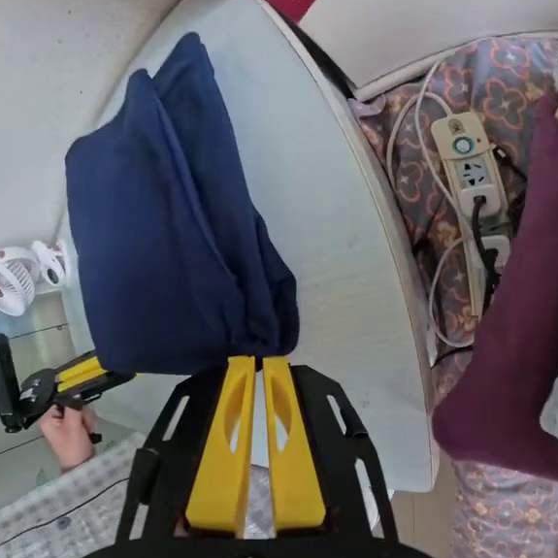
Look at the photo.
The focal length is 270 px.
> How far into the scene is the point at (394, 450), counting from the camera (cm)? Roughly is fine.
14 centimetres
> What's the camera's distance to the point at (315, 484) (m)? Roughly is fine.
0.05 metres
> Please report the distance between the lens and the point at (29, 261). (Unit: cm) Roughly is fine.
46 centimetres
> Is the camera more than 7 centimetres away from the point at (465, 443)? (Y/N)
Y
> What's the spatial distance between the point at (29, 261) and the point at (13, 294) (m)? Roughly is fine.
0.08 metres
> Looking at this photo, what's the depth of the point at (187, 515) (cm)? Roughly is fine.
4 centimetres
